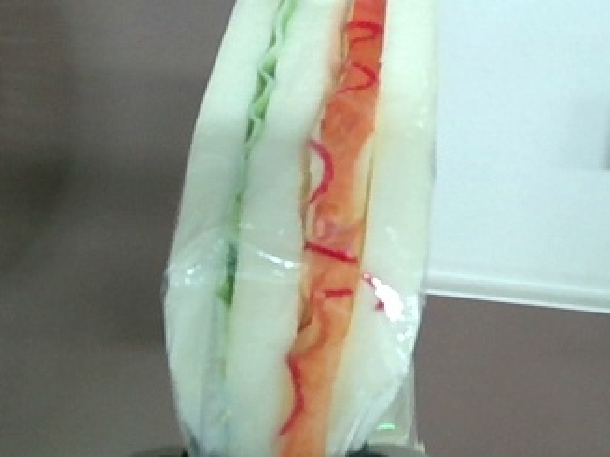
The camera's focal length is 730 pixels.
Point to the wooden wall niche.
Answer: I don't see any wooden wall niche in this image.
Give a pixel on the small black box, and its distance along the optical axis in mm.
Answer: I don't see any small black box in this image.
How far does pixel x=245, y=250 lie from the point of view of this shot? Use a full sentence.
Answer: Pixel x=245, y=250 appears at a camera distance of 137 mm.
